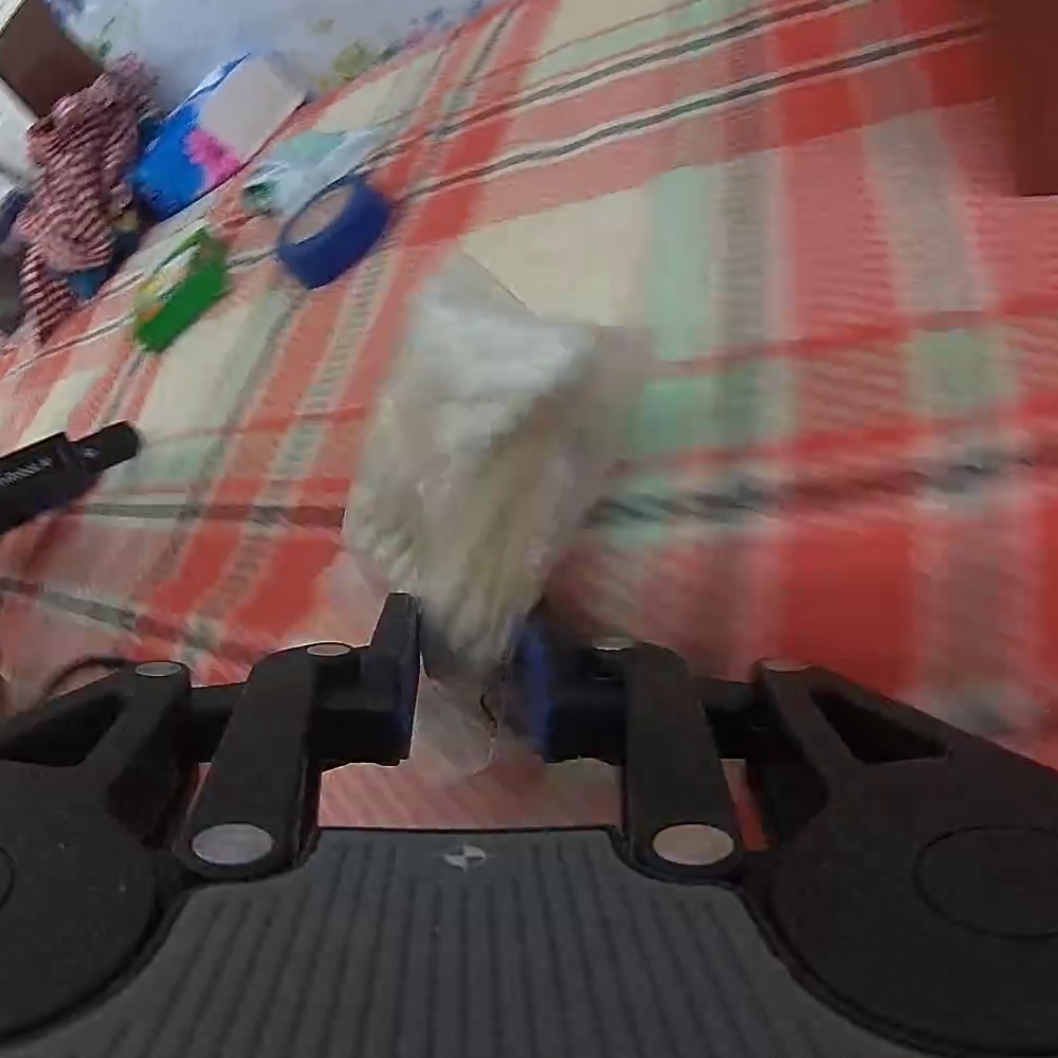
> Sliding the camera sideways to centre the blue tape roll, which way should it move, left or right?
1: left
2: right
1
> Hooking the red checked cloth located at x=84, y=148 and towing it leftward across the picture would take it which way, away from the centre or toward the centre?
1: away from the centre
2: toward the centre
1
